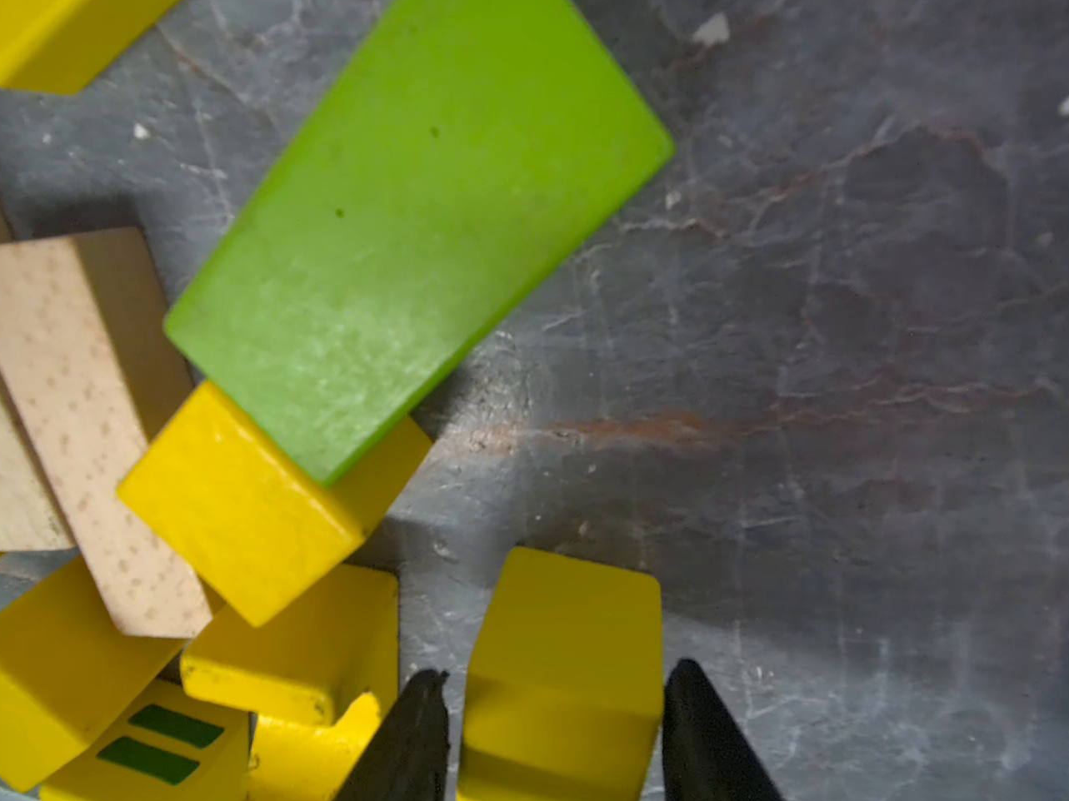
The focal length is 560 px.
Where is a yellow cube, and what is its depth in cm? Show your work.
Location: (564, 669)
Opposite edges: (468, 673), (660, 720)
Apparent size = sqrt((660 - 468)^2 + (720 - 673)^2) = 198 px
Actual size: about 3.0 cm
Distance from the camera = focal length * actual size / apparent size = 560 * 3.0 / 198 = 8.5 cm
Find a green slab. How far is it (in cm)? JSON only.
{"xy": [481, 138], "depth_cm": 5.9}
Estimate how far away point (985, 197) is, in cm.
7.9
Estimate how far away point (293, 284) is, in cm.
6.8
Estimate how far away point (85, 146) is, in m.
0.097
